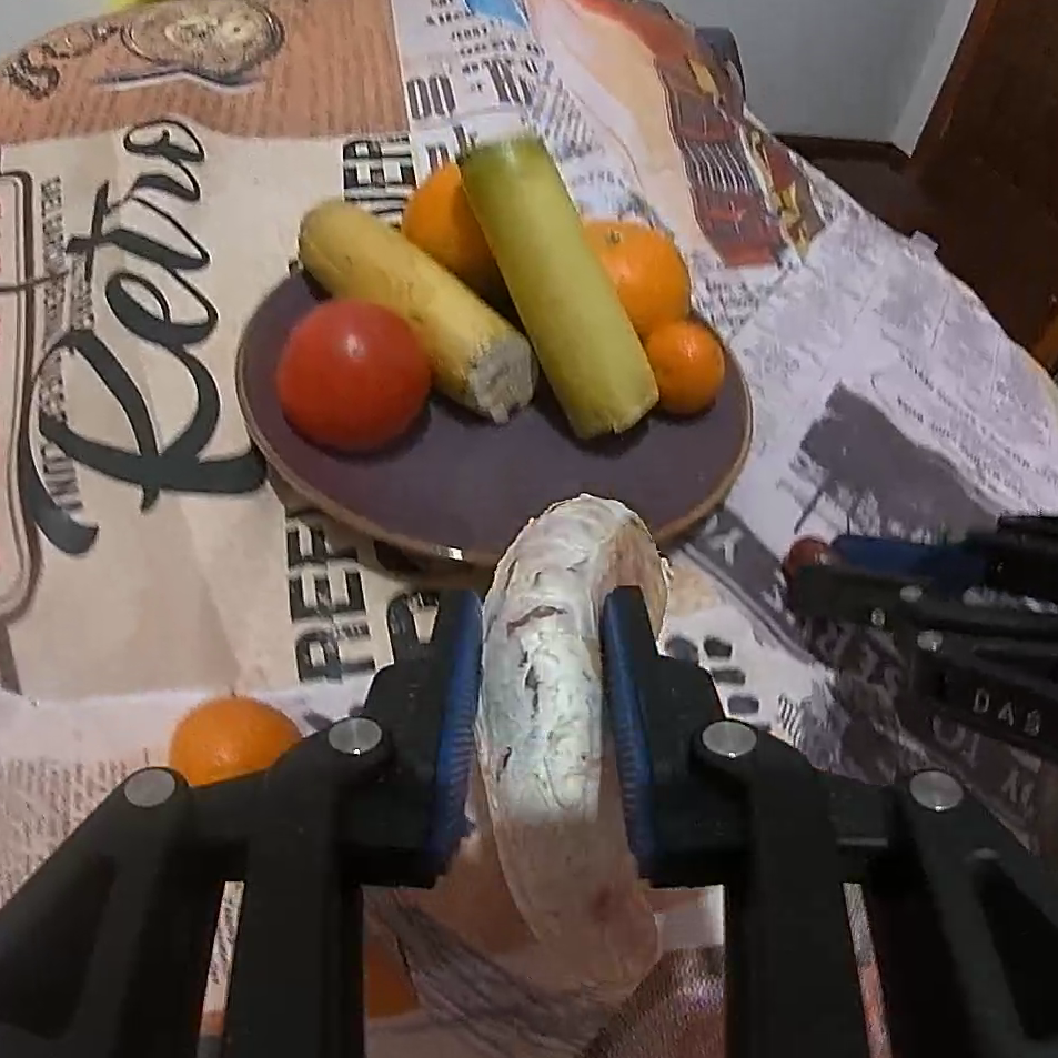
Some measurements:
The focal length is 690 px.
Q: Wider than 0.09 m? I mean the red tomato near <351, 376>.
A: no
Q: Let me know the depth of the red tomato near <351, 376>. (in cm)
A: 20.4
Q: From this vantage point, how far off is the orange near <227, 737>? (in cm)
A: 13.8
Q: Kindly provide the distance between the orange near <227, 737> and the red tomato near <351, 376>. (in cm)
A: 11.2
